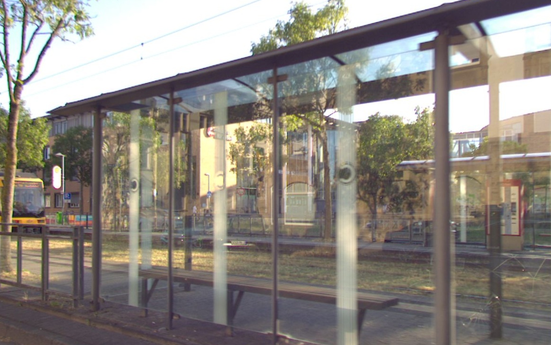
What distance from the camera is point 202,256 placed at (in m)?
14.9

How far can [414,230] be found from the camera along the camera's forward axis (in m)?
15.8

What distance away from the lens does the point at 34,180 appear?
22948 mm

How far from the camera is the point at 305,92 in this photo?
18.2 feet

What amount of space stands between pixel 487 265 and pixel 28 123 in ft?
107

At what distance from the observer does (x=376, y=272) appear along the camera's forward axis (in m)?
10.9

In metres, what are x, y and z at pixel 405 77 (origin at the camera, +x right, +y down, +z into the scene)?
(1.32, -0.93, 4.86)

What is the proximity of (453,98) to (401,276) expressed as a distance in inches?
301

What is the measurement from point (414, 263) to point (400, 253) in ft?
1.88

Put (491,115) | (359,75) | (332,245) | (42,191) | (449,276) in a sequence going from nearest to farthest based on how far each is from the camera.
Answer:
(359,75)
(491,115)
(449,276)
(332,245)
(42,191)

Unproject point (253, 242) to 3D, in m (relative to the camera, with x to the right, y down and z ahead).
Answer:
(-0.77, 2.38, 16.45)

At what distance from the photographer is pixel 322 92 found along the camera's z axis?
5354 mm

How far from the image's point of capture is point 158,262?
12.9 m

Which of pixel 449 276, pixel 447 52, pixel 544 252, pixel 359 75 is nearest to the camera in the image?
pixel 447 52

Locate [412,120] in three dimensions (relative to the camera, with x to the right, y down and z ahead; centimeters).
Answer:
(741, -269, 2560)

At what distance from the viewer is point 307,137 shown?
66728 millimetres

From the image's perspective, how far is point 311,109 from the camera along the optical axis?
574cm

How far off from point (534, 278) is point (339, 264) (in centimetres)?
457

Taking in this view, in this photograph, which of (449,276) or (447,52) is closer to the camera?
(447,52)

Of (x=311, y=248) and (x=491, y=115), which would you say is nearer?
(x=491, y=115)

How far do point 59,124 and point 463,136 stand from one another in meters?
69.9

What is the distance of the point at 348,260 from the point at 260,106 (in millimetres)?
8204

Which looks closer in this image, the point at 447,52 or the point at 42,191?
the point at 447,52
